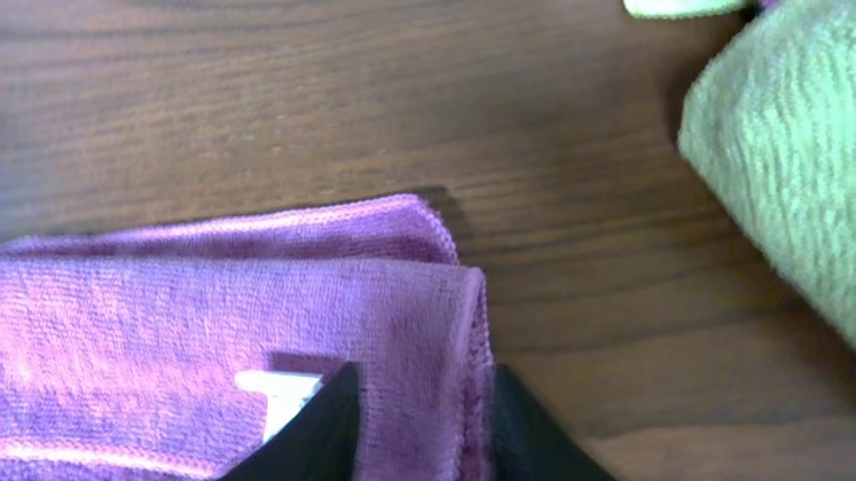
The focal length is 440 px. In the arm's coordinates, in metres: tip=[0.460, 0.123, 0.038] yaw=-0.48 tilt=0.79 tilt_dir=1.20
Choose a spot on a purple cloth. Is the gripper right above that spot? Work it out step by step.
Purple cloth: pixel (147, 311)
Going straight down, the gripper lands at: (429, 398)
Offset right in the picture ≈ -0.082 m
Offset up in the picture ≈ 0.023 m
Picture right, in the arm's axes = (cos(yaw), sin(yaw)) = (cos(-0.48), sin(-0.48)) = (0.887, -0.462)
Picture up, in the arm's axes = (-sin(yaw), cos(yaw)) = (0.462, 0.887)
Move = offset right × picture right + offset up × picture up = -0.082 × (0.887, -0.462) + 0.023 × (0.462, 0.887) = (-0.062, 0.058) m
Goal = tip + move = (0.460, 0.123) + (-0.062, 0.058) = (0.398, 0.181) m
Distance to move = √((-0.062)² + 0.058²) = 0.085 m
Lined up (within 0.02 m)? 0.085 ≥ 0.02, so no
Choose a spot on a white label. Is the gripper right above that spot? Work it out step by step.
White label: pixel (289, 388)
Going straight down, the gripper lands at: (429, 398)
Offset right in the picture ≈ -0.039 m
Offset up in the picture ≈ 0.003 m
Picture right, in the arm's axes = (cos(yaw), sin(yaw)) = (cos(-0.48), sin(-0.48)) = (0.887, -0.462)
Picture up, in the arm's axes = (-sin(yaw), cos(yaw)) = (0.462, 0.887)
Move = offset right × picture right + offset up × picture up = -0.039 × (0.887, -0.462) + 0.003 × (0.462, 0.887) = (-0.033, 0.021) m
Goal = tip + move = (0.460, 0.123) + (-0.033, 0.021) = (0.427, 0.144) m
Distance to move = √((-0.033)² + 0.021²) = 0.039 m
Lined up (within 0.02 m)? 0.039 ≥ 0.02, so no
